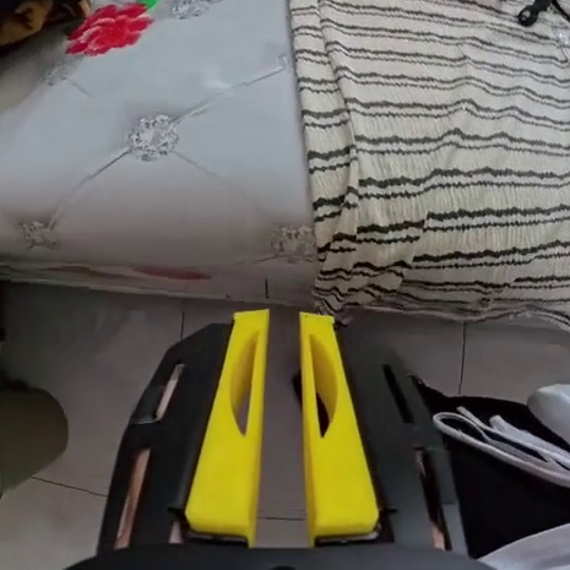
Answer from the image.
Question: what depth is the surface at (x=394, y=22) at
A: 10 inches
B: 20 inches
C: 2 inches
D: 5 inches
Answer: A

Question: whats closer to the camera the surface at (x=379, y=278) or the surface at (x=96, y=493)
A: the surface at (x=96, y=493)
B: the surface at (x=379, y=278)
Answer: B

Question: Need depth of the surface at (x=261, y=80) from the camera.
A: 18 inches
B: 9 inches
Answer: B

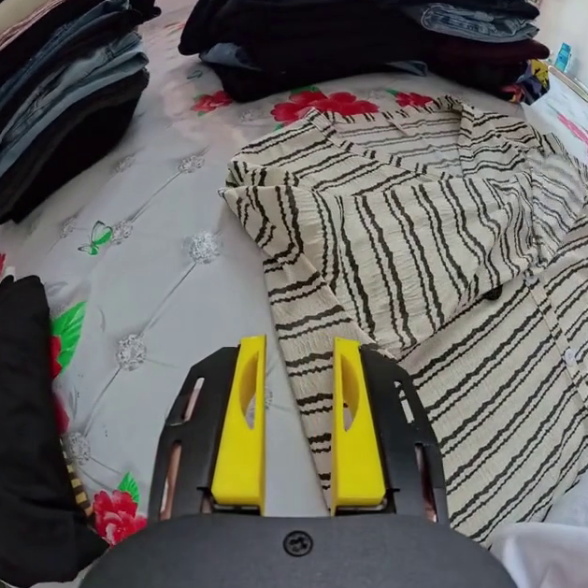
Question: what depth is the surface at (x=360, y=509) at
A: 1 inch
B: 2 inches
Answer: B

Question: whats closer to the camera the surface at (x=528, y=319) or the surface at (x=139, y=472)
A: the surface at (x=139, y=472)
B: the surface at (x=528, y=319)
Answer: A

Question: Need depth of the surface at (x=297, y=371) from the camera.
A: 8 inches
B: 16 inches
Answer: A

